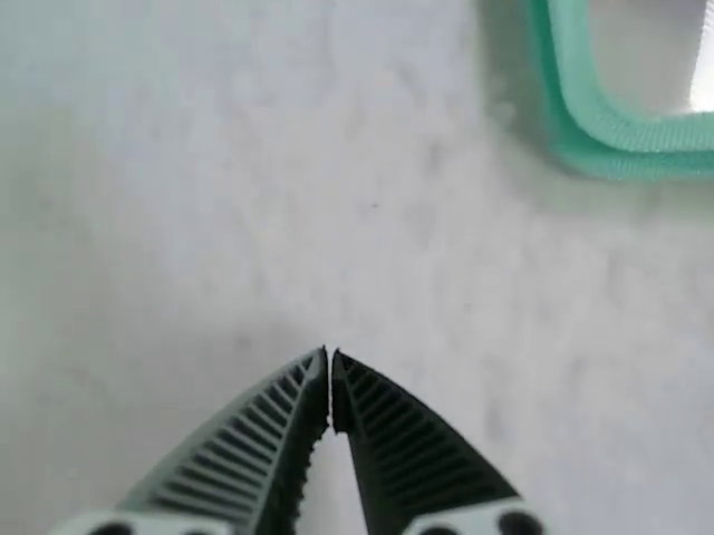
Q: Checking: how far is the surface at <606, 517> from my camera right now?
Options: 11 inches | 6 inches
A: 6 inches
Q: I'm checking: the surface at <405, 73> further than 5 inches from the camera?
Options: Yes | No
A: Yes
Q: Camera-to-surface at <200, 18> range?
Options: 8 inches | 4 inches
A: 8 inches
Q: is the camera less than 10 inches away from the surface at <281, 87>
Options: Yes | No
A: Yes
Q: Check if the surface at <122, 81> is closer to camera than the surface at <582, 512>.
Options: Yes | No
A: No
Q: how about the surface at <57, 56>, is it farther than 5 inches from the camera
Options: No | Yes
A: Yes
